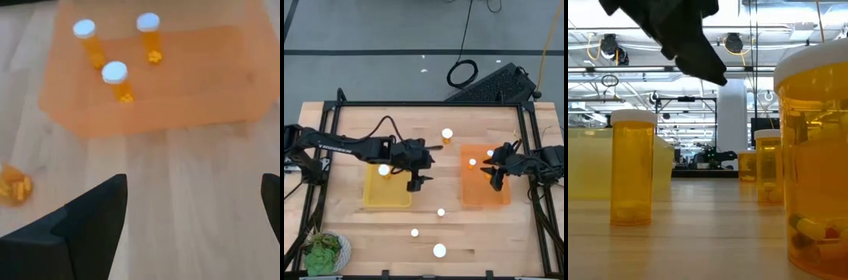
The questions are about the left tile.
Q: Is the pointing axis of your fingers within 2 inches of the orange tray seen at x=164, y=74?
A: Yes.
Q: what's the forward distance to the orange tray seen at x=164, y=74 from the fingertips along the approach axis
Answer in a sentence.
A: The gripper's remaining advance to be level with the orange tray seen at x=164, y=74 is 10.0 inches.
